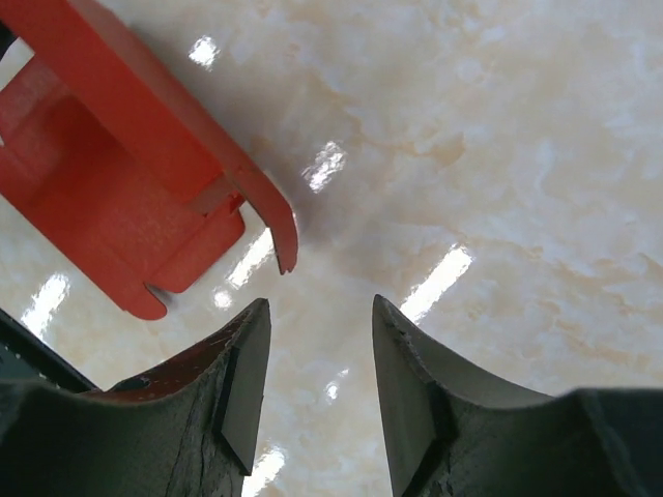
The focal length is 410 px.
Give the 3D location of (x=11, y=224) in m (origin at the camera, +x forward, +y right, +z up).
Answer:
(0.275, -0.219, 0.019)

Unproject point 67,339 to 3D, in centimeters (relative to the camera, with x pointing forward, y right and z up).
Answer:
(28.6, -18.7, -6.2)

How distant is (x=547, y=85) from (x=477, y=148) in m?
0.049

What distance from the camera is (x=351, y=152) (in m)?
0.240

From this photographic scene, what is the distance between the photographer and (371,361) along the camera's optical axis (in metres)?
0.261

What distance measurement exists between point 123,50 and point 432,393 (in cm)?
18.8

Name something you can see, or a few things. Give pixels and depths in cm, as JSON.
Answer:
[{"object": "box", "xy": [114, 155], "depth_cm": 24.4}]

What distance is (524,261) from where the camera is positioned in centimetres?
23.9

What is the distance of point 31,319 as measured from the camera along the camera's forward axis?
287 mm

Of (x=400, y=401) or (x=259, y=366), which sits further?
(x=259, y=366)

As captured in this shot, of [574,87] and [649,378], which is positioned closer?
[574,87]

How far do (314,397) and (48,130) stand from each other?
0.235 meters

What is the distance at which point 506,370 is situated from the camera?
0.826 feet

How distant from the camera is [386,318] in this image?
0.396ft

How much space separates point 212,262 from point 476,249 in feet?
0.532

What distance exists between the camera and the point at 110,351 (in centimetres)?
28.3

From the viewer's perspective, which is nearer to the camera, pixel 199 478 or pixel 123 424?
pixel 123 424

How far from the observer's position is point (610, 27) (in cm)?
21.2
